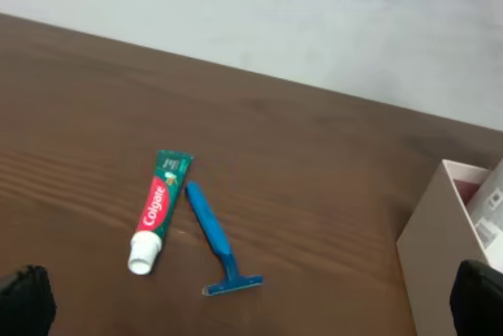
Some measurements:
What's the straight-line gap from fingertip to the toothpaste tube @ (174, 160)? Answer: It measures 30.1 centimetres.
Could you tell me how far to the left or right the blue razor is from the fingers? Answer: Roughly 0.4 centimetres left.
Determine the axial distance between the fingertips and the blue razor. Answer: Something like 14.8 centimetres.
